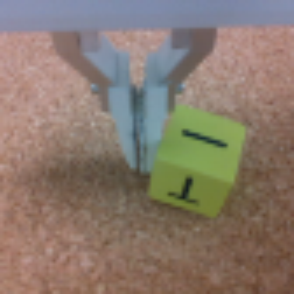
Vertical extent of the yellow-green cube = 1.5 inches.
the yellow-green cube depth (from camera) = 6.1 inches.
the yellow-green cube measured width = 1.3 inches.
